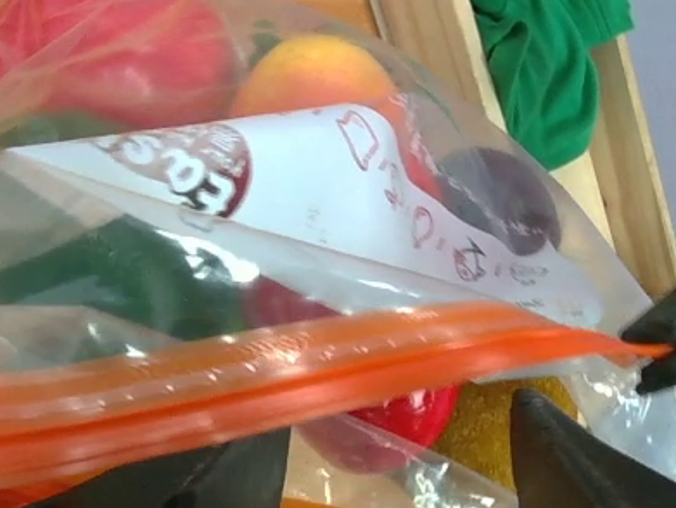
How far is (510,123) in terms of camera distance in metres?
0.388

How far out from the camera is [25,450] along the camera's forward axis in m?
0.085

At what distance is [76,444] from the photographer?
3.44 inches

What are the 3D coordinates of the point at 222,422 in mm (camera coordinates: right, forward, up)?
(-16, 93, -23)

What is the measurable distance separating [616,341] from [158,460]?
0.244ft

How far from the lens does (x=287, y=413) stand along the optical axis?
3.65 inches

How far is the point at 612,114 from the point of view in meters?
0.537

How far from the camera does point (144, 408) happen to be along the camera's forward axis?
3.52 inches

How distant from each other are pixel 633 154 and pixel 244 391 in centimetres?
52.1

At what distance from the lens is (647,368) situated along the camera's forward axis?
10.8 cm

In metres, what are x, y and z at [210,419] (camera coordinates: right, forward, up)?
(-0.017, 0.092, -0.022)

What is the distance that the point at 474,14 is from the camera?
0.407 m

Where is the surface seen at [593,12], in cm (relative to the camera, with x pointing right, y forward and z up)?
(18.9, 49.8, 17.8)

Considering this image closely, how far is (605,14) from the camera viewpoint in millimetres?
499
